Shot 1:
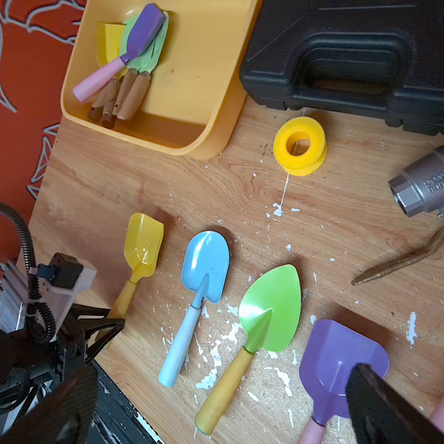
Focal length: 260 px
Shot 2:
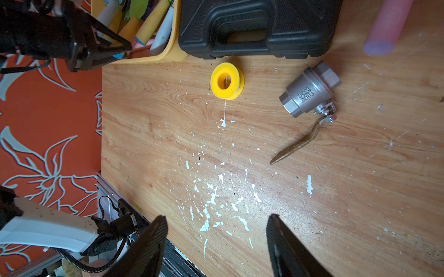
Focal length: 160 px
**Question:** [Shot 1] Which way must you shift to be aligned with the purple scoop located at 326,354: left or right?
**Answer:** Confirmed: right.

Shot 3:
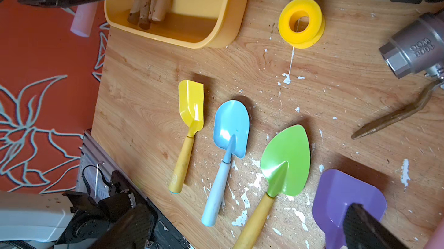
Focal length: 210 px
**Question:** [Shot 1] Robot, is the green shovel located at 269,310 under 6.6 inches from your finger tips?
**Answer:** no

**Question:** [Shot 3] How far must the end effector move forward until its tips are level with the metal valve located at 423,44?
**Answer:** Looks like 5.2 inches.

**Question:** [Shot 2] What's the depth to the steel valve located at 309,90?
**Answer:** Maybe 7.5 inches.

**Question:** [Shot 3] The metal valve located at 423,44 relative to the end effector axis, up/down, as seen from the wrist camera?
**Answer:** A correction of 1.8 inches up.

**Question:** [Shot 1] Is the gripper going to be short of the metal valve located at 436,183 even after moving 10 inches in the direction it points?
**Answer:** no

